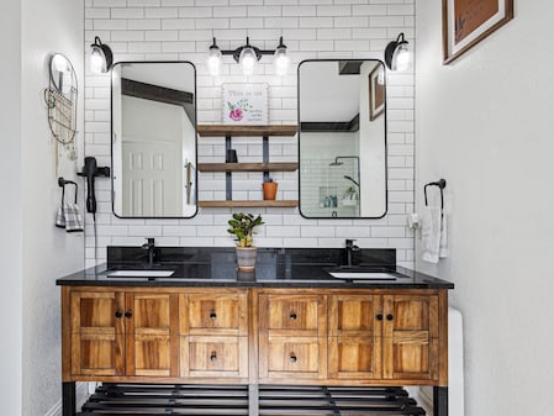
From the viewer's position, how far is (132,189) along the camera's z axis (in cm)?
301

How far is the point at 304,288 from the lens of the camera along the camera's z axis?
231 cm

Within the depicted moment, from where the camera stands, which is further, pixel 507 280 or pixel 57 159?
pixel 57 159

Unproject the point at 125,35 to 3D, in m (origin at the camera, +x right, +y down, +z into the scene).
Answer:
(-1.04, -1.18, 3.05)

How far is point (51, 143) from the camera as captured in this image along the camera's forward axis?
2.50 meters

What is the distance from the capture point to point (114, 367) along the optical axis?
88.3 inches

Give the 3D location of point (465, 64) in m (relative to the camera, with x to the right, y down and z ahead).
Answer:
(0.98, -0.75, 2.52)

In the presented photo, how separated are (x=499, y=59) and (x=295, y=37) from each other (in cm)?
137

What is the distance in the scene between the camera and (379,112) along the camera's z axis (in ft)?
10.4

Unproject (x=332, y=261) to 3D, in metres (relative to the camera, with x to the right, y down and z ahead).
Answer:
(0.37, 0.36, 3.08)

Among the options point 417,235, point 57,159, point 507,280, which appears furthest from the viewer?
point 417,235

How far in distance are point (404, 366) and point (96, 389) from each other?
180 cm

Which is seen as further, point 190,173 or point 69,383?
point 190,173

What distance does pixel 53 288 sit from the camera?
8.30 ft

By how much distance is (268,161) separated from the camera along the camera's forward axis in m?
3.10

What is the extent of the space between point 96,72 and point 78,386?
2.10 meters

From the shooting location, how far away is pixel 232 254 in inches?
120

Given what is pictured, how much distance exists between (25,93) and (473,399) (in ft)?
9.09

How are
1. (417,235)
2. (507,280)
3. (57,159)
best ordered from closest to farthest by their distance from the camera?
1. (507,280)
2. (57,159)
3. (417,235)

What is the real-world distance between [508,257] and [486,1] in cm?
120

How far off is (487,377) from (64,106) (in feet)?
9.07

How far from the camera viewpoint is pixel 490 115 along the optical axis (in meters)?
2.27
